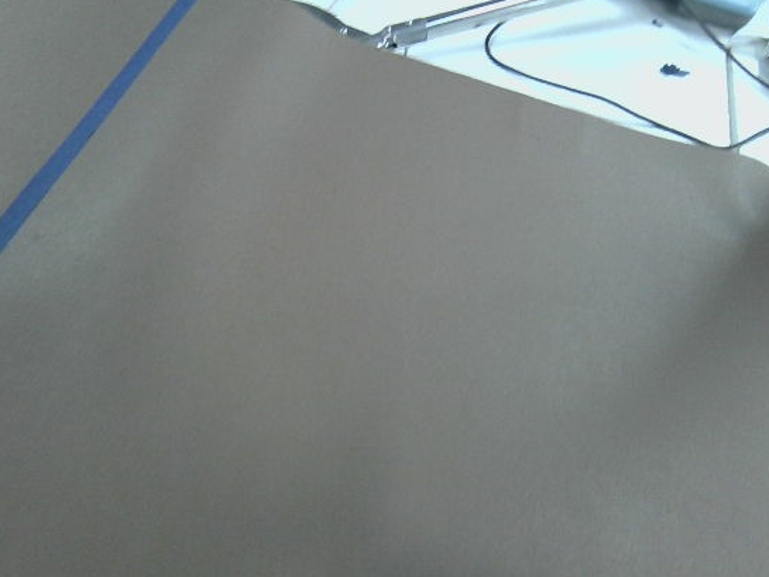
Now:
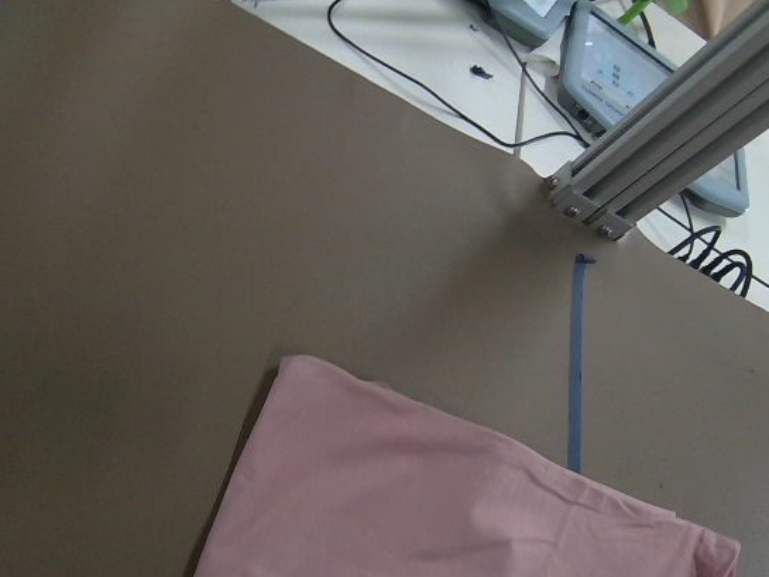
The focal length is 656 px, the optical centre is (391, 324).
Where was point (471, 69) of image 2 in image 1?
[662, 70]
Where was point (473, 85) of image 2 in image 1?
[666, 87]
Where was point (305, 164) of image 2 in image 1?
[468, 211]
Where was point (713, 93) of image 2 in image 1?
out of view
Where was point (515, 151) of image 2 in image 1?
[735, 153]
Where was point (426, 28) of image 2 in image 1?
[600, 35]
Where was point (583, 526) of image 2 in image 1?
out of view
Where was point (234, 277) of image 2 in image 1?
[392, 363]
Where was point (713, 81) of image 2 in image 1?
out of view
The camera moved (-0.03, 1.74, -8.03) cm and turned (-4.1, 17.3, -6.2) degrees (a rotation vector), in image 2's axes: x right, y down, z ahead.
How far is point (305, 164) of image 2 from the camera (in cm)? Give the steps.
Same point in image 1: (468, 211)
Lens distortion: small
Corrected for the turn = (468, 211) rotated by (4.1, -17.3, 6.2) degrees = (283, 159)
Shift in x = 283 - 305 = -22 px
Pixels from centre = 283 - 391 = -108 px
Depth = (focal length * move right - pixels from centre * move ahead) / shift = (656 * (-0.03) - (-108) * (-8.03)) / (-22) = (-19.68 - 867.24) / (-22) = -886.92 / (-22) = 40.3 cm
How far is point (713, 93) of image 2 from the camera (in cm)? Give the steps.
Same point in image 1: out of view, so can't triangulate
Depth by eye ≈ 39.6 cm
